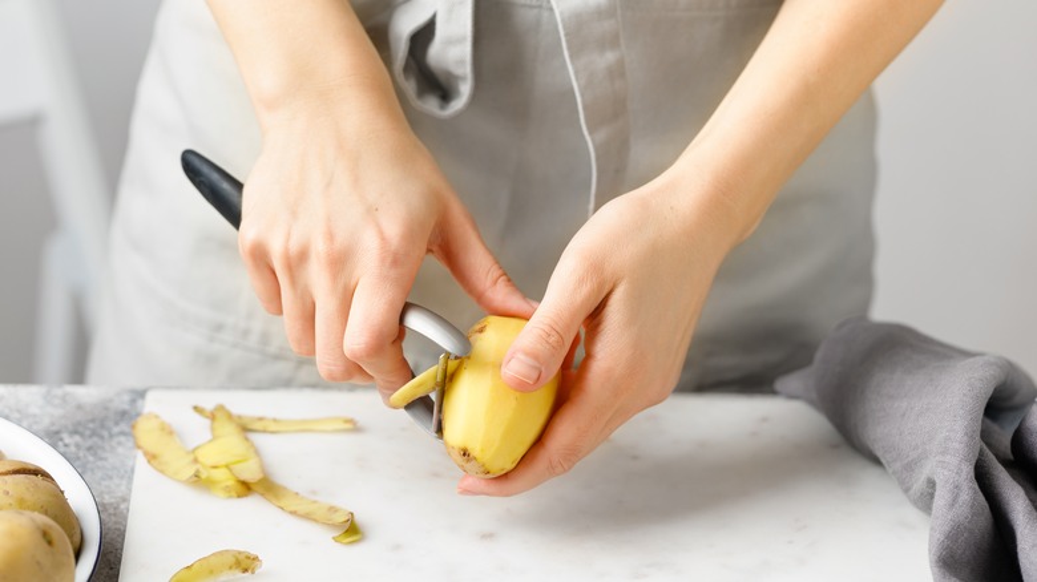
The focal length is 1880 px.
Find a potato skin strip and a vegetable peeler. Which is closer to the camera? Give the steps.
Potato skin strip: pixel (286, 423), depth ≈ 90.5 cm
Vegetable peeler: pixel (411, 312), depth ≈ 81.6 cm
Comparison: 81.6 < 90.5
Closer to the camera: vegetable peeler
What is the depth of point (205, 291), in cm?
103.6
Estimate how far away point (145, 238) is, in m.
1.082
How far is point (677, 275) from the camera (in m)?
0.839
